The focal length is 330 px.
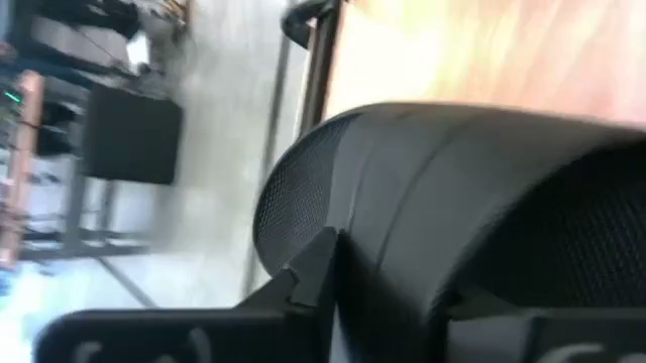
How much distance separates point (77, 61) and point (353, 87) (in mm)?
3228

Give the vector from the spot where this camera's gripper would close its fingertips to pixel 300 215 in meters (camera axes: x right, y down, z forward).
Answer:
(-0.021, -0.006, 0.026)

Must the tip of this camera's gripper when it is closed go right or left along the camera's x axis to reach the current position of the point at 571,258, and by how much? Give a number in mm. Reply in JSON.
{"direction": "right", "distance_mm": 64}

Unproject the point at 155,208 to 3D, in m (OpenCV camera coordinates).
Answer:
(-1.404, 0.193, 2.688)

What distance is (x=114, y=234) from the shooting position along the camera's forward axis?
311.0 centimetres

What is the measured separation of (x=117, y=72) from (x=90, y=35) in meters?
0.48

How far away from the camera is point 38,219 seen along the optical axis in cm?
259.8

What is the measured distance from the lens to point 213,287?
6.846 ft

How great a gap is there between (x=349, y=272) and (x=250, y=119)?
6.596 ft

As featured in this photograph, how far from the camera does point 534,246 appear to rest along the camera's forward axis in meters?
0.10

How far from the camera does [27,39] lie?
2.28 meters

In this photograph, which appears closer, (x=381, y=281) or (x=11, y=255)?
(x=381, y=281)

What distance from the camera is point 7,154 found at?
225.2cm

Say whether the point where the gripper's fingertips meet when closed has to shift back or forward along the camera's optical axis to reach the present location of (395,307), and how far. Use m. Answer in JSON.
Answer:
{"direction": "back", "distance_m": 0.030}

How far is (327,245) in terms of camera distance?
0.09m

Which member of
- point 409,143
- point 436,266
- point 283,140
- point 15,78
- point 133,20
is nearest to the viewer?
point 436,266

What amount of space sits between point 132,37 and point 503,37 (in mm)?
3627

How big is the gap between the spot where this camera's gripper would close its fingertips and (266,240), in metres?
0.05

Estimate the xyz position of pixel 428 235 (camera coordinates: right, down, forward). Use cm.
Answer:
(2.3, 1.1, 7.3)

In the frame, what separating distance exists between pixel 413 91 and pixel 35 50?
3.16 metres

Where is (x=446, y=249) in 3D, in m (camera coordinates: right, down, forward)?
(0.025, 0.013, 0.067)

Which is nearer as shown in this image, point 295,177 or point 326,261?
point 326,261

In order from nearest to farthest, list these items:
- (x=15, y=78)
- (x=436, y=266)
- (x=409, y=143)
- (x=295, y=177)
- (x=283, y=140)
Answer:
(x=436, y=266) → (x=409, y=143) → (x=295, y=177) → (x=283, y=140) → (x=15, y=78)

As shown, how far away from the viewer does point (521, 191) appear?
2.52 inches

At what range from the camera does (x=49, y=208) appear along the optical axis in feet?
9.03

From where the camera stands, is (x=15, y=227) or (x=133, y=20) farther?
(x=133, y=20)

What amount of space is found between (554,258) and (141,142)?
102.85 inches
